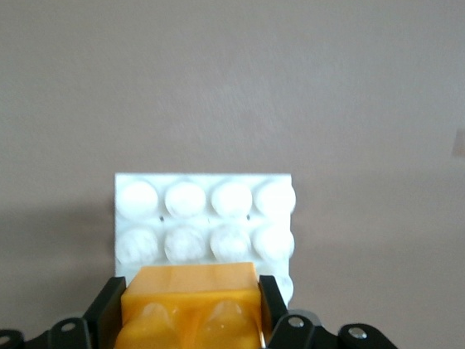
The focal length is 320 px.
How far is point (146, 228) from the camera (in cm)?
21.7
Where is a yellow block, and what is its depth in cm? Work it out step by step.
Location: (196, 312)
Edges: (123, 313), (259, 313)
Apparent span = 259 - 123 = 136 px
True span ≈ 5.9 cm
Depth = focal length × true span / apparent span = 320 × 5.9 / 136 = 13.9 cm
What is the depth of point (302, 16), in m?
0.243
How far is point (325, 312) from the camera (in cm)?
25.5
